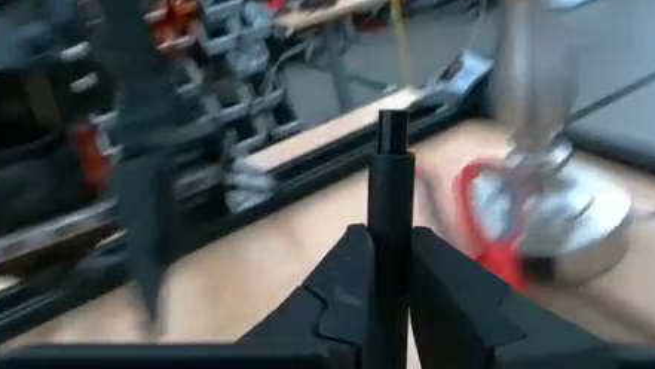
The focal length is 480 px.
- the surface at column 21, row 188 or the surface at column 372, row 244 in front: The surface at column 372, row 244
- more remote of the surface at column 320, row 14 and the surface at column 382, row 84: The surface at column 382, row 84
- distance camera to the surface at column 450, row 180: 50.9 centimetres
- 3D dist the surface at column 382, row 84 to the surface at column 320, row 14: 109.4 centimetres
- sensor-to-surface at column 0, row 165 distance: 20.7 centimetres
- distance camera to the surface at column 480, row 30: 354.5 centimetres
